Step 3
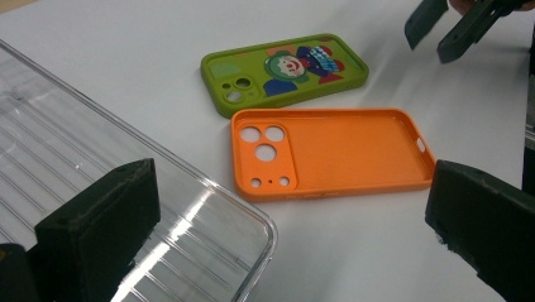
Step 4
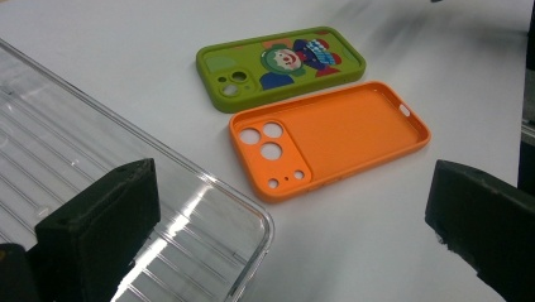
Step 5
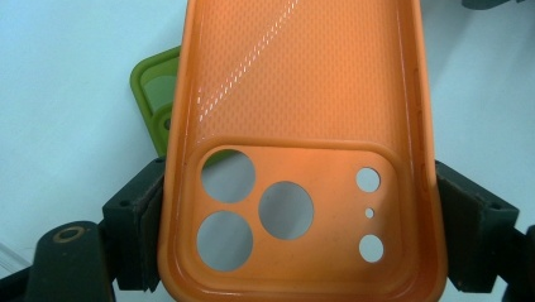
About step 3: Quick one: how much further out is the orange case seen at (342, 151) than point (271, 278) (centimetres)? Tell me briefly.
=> Close to 5.7cm.
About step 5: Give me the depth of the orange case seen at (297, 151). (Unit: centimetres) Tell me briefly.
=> About 7.8cm.
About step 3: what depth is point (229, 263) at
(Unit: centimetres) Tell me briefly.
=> 16.2cm or so.
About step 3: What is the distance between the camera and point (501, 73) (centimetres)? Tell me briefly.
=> Somewhere near 30.5cm.
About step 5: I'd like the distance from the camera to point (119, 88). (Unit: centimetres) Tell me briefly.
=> The camera is 17.6cm from point (119, 88).
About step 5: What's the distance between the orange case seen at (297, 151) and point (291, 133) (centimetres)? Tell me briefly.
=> Estimated: 0.6cm.
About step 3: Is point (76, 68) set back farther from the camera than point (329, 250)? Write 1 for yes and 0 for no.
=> 1
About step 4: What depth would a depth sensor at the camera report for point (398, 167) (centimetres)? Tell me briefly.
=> Roughly 21.2cm from the viewpoint.
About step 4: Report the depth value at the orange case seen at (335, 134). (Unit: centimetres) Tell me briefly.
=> It's roughly 22.1cm from the lens.
